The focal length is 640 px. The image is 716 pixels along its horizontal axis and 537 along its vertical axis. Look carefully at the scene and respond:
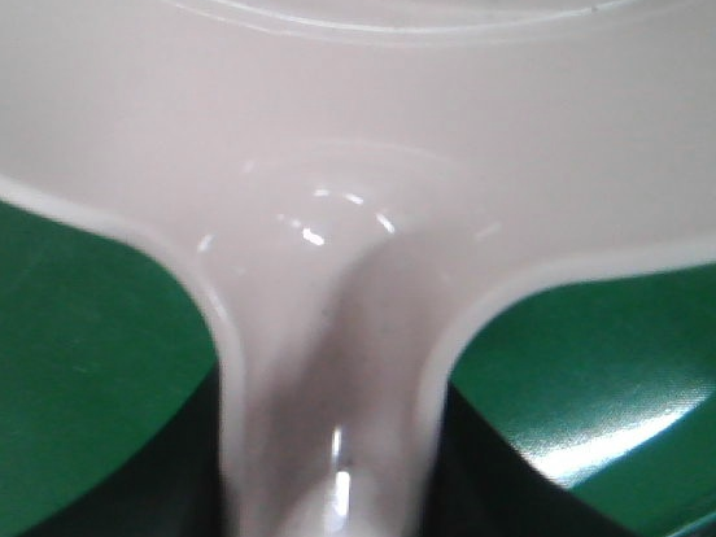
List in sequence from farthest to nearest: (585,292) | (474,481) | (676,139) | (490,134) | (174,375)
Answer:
(174,375) > (585,292) > (490,134) > (676,139) > (474,481)

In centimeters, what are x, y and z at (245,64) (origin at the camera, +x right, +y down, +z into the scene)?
(-2.4, -4.3, 13.2)

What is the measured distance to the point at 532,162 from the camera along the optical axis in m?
0.121

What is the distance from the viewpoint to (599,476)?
0.218m

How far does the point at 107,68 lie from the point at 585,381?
6.15 inches

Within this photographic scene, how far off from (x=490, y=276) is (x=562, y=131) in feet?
0.111

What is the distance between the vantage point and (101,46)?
11.9 centimetres

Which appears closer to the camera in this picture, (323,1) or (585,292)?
(323,1)

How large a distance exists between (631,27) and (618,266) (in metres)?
0.053

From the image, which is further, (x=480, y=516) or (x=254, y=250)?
(x=254, y=250)

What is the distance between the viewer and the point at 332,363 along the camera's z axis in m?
0.115

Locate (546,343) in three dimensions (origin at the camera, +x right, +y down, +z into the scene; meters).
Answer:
(0.054, 0.021, 0.188)

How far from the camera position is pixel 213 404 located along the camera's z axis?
0.095 metres

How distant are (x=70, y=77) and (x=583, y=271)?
115mm

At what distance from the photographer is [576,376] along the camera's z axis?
0.195 m

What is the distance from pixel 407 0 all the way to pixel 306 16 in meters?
0.021

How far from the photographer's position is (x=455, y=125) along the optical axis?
138mm

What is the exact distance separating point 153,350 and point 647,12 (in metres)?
0.161

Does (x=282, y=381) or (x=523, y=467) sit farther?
(x=282, y=381)

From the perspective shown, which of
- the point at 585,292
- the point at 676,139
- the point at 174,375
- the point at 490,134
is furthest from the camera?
the point at 174,375

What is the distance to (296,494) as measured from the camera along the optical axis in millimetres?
77

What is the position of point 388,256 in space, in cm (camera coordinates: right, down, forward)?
(0.5, -0.2, 11.6)

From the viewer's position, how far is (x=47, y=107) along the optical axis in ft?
0.375
